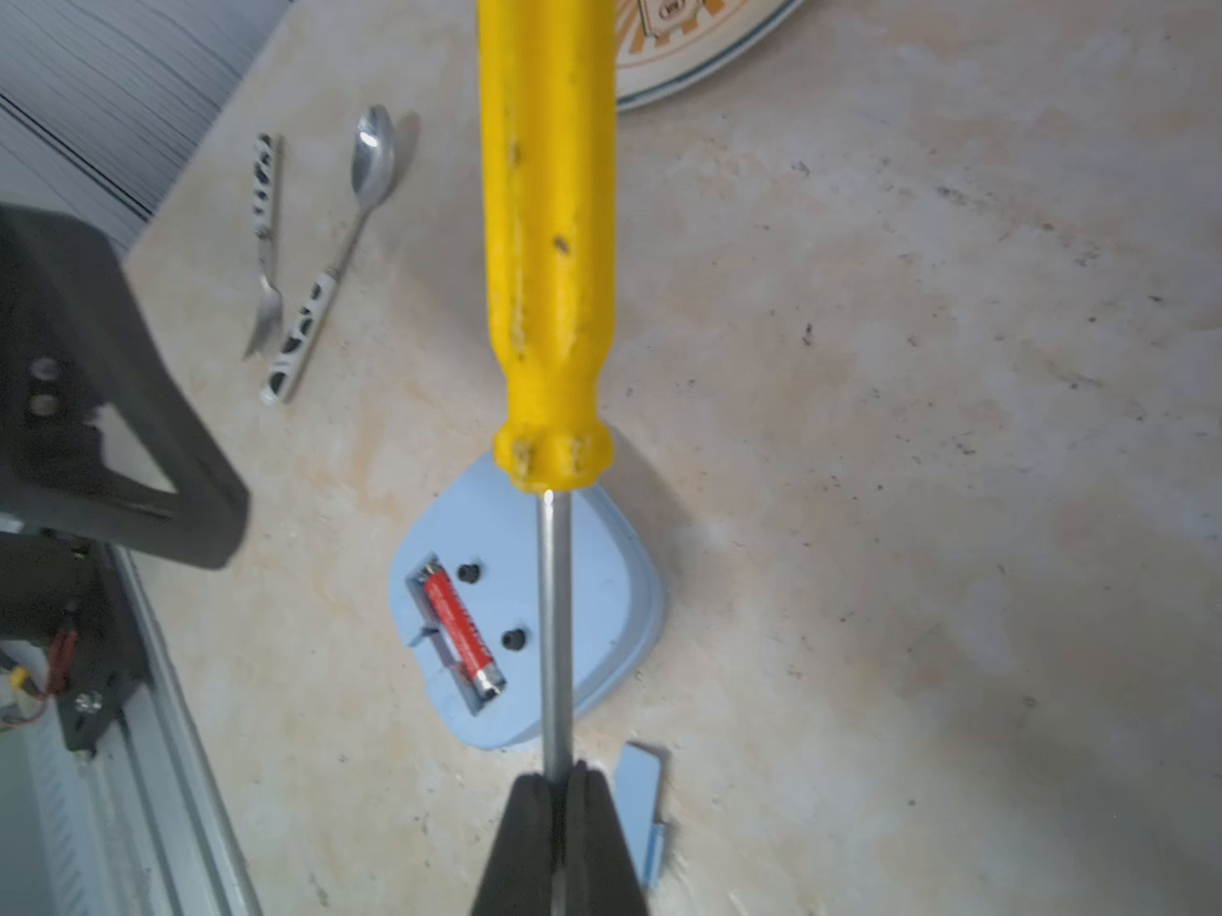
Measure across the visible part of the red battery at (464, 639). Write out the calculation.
True size ≈ 5.2 cm
Endpoints: (427, 565), (494, 696)
Size in pixels = √((494 − 427)² + (696 − 565)²) = 147 px
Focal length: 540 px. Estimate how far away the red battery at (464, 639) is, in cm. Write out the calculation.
Distance = focal length × true size ÷ size in pixels = 540 × 5.2 ÷ 147 = 19.1 cm
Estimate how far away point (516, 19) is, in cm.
6.1
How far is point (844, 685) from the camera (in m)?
0.171
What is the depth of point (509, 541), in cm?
19.4
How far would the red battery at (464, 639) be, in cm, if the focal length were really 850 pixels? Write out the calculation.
Distance = focal length × true size ÷ size in pixels = 850 × 5.2 ÷ 147 = 30.1 cm
